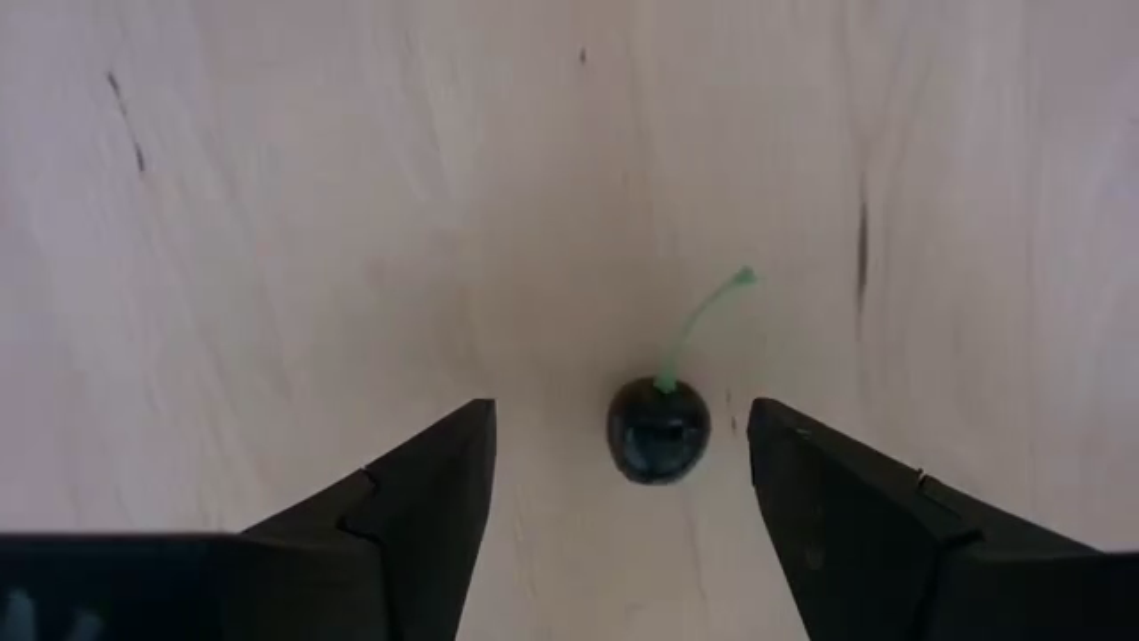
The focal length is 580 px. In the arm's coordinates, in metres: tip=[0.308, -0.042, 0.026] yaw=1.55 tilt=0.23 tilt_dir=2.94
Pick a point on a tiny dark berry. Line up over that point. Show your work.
Tiny dark berry: pixel (657, 430)
Where the gripper would land: (615, 397)
Offset right in the image ~ 0.009 m
Offset up in the image ~ -0.005 m
Image right, in the arm's axes = (cos(yaw), sin(yaw)) = (cos(1.55), sin(1.55)) = (0.021, 1.000)
Image up, in the arm's axes = (-sin(yaw), cos(yaw)) = (-1.000, 0.021)
Move = offset right * image right + offset up * image up = 0.009 * (0.021, 1.000) + (-0.005) * (-1.000, 0.021) = (0.005, 0.009) m
New position = tip + move = (0.308, -0.042) + (0.005, 0.009) = (0.313, -0.033) m
Length of the move = sqrt(0.005**2 + 0.009**2) = 0.010 m
Lined up before the move (within 0.02 m)? 0.010 < 0.02, so yes
